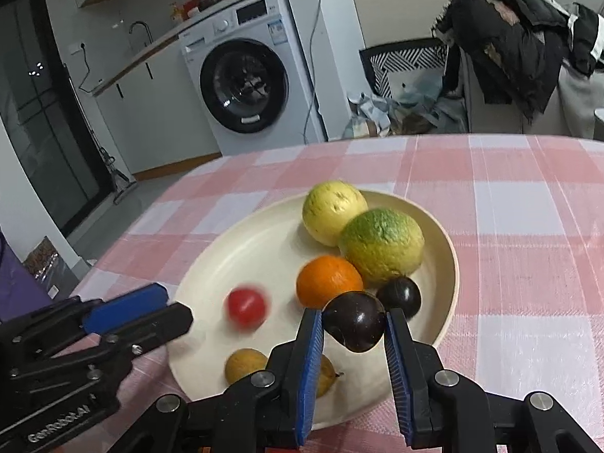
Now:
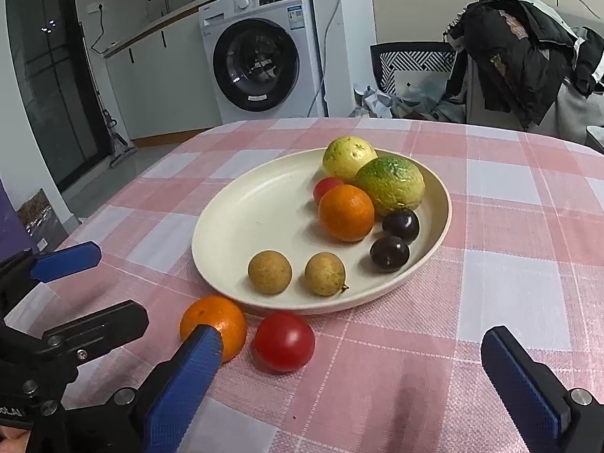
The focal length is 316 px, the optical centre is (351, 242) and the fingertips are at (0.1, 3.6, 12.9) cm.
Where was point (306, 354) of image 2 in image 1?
out of view
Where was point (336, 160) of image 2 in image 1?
[316, 216]
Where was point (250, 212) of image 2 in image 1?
[230, 282]
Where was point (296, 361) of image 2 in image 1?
out of view
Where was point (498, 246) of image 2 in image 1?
[518, 304]
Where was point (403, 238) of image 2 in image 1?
[401, 316]
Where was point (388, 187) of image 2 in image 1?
[376, 254]
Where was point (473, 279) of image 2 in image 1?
[489, 357]
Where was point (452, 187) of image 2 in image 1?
[459, 226]
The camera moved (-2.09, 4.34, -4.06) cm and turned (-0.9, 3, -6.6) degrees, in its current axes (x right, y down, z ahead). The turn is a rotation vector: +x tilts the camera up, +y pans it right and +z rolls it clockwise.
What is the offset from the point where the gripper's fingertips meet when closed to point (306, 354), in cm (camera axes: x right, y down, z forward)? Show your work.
Match in image 1: out of view, so can't triangulate
Depth by eye ≈ 14.8 cm
Right of the camera ≈ -2.2 cm
Down from the camera ≈ 5.5 cm
Offset = (right, down, depth) − fingertips = (-2.2, 5.5, 14.8) − (0.1, 3.6, 12.9) = (-2.3, 1.9, 1.9) cm
Would the fingertips close on that exact spot? no
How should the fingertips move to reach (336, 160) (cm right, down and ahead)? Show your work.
Match in image 1: (316, 216)
Lens distortion: small
With the camera's turn undone = (316, 216) rotated by (0.9, -3, 6.6) degrees = (303, 206)
Disparity in y = 206 − 160 = 46 px
Pixels from centre = 206 − 242 = -36 px
Depth = (focal length × move down − pixels from centre × move ahead) ÷ disparity = (316 × 4.34 − (-36) × (-4.06)) ÷ 46 = (1371.44 − 146.16) ÷ 46 = 1225.28 ÷ 46 = 26.6 cm
Right of the camera ≈ -1.3 cm
Down from the camera ≈ -7.1 cm
Offset = (right, down, depth) − fingertips = (-1.3, -7.1, 26.6) − (0.1, 3.6, 12.9) = (-1.4, -10.7, 13.7) cm
Would the fingertips close on that exact spot? no
